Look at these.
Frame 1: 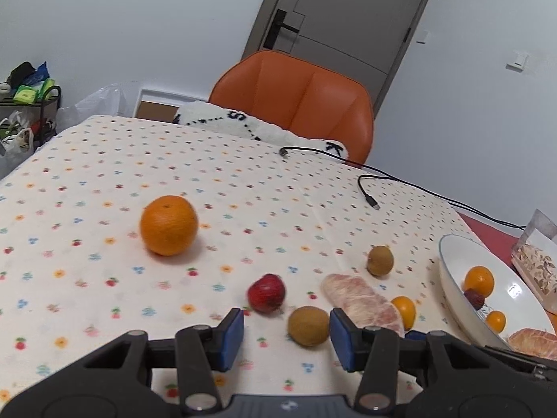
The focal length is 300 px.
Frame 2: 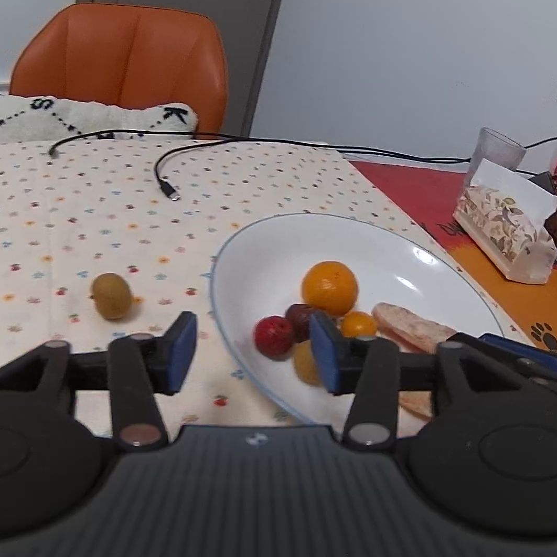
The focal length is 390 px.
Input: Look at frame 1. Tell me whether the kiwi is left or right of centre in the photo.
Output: right
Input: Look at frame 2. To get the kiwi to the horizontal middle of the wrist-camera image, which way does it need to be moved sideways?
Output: right
